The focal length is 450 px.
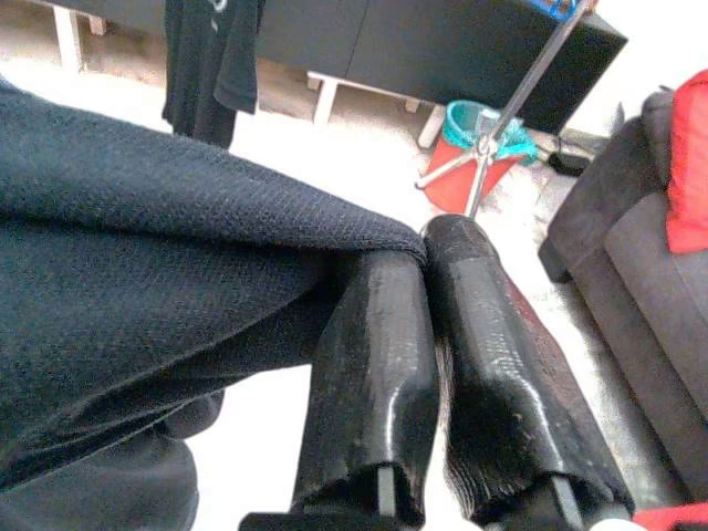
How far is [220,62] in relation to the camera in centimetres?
67.8

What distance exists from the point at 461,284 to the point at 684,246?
0.989 meters

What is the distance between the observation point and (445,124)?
1.111 metres

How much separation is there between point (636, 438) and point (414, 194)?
77.6cm

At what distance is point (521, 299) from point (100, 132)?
68mm

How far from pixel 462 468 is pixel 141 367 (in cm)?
5.0

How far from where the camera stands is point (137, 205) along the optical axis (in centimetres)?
6.2

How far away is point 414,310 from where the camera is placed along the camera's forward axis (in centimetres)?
6.2

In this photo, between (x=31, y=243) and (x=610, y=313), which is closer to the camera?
(x=31, y=243)

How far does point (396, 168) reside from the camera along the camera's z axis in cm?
130.7

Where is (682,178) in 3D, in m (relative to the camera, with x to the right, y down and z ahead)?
(0.621, -0.158, 0.841)

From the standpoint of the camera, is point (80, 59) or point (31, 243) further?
point (80, 59)

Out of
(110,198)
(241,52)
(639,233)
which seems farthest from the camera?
(639,233)

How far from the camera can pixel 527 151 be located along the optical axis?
3.508 ft

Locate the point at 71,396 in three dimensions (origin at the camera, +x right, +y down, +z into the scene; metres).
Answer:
(-0.042, 0.020, 0.064)

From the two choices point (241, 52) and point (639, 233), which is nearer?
point (241, 52)

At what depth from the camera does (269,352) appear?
0.092m

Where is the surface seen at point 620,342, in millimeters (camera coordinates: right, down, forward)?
(564, 175, 945)

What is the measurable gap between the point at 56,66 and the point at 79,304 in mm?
1379

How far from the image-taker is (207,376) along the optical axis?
92 millimetres

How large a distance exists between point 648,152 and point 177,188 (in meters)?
1.099

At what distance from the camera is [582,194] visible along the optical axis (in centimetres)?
107.3

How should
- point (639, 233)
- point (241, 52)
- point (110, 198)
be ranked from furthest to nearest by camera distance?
point (639, 233) → point (241, 52) → point (110, 198)
